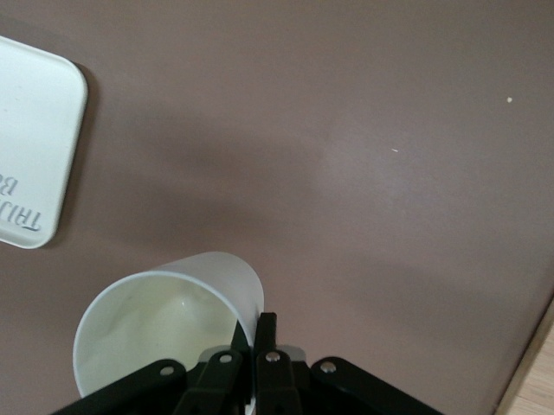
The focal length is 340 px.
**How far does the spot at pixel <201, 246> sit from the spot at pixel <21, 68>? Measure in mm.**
Around 276 millimeters

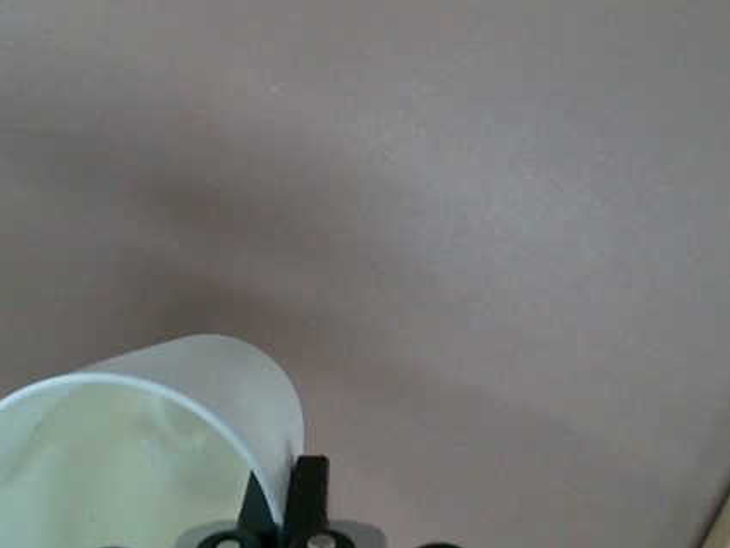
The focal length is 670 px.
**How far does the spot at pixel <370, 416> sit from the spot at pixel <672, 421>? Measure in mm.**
Around 136 millimeters

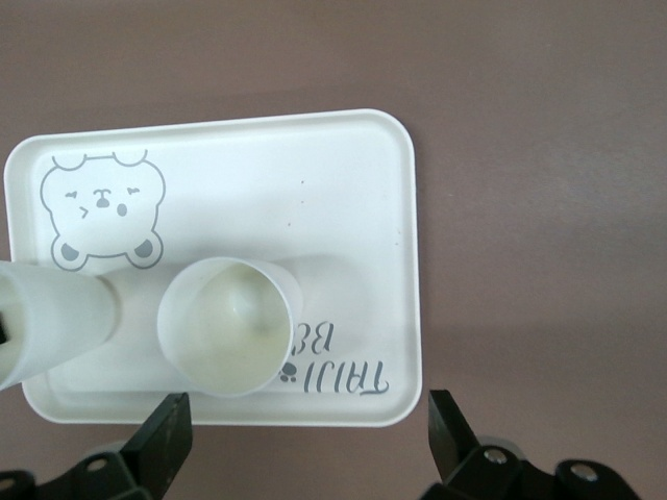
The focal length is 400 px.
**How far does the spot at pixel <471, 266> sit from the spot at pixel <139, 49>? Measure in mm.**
Around 294 millimeters

